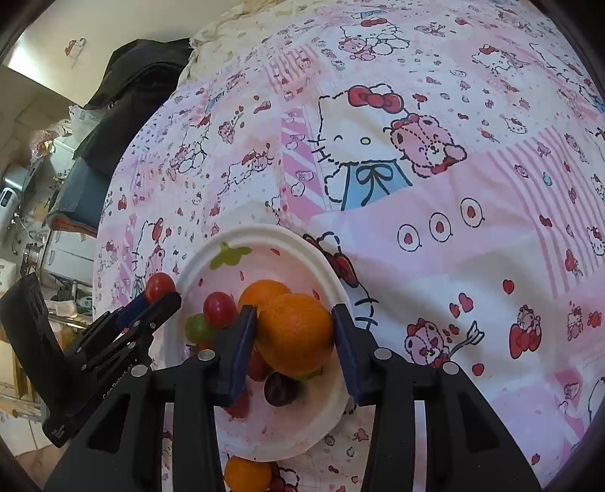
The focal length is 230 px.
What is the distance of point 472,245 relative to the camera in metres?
0.10

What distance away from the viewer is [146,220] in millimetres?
326

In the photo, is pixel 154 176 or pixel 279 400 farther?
pixel 154 176

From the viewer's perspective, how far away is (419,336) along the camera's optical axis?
11.7 centimetres

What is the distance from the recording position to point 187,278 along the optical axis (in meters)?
0.22

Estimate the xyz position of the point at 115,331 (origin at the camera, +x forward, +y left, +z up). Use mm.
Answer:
(163, 167, -76)

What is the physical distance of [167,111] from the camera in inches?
17.54

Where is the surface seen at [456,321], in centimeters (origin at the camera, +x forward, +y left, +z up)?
(9.9, -8.9, -3.8)

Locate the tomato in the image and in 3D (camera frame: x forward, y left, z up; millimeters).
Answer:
(161, 285), at (178, 114, -30)

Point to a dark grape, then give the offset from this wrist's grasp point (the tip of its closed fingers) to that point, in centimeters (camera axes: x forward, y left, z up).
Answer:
[280,388], offset (1.4, 1.0, -5.9)

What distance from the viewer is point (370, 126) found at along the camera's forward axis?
0.16 meters

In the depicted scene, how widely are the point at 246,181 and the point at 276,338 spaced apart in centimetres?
16.9

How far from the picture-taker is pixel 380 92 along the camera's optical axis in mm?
164

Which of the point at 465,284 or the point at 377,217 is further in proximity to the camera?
the point at 377,217

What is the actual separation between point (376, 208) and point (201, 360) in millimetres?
131

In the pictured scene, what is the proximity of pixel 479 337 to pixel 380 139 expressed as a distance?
0.492ft

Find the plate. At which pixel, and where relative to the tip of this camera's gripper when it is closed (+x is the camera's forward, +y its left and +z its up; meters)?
(264,229), offset (0.052, 0.023, 0.054)

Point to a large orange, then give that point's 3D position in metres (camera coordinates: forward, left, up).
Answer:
(295, 340), at (0.102, -0.001, -0.041)

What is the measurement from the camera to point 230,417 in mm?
164

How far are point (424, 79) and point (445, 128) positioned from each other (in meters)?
0.07

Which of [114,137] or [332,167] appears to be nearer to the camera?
[332,167]
